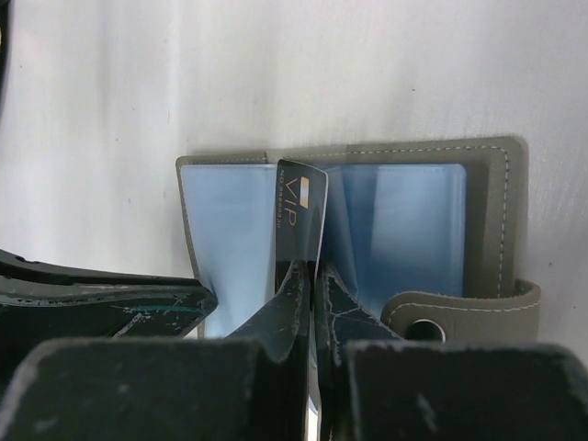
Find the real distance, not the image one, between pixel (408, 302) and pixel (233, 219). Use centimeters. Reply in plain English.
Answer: The distance is about 10.1 centimetres.
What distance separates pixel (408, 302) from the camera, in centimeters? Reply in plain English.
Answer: Roughly 11.4 centimetres from the viewpoint.
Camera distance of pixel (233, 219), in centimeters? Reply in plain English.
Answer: 19.0 centimetres from the camera.
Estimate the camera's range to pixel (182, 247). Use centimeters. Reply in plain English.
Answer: The depth is 23.1 centimetres.
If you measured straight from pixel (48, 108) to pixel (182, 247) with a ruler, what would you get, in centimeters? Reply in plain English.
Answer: roughly 20.3 centimetres
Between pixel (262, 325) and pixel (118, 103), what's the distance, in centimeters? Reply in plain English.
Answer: They're about 22.6 centimetres apart.
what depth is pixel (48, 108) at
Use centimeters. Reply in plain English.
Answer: Close to 33.6 centimetres.
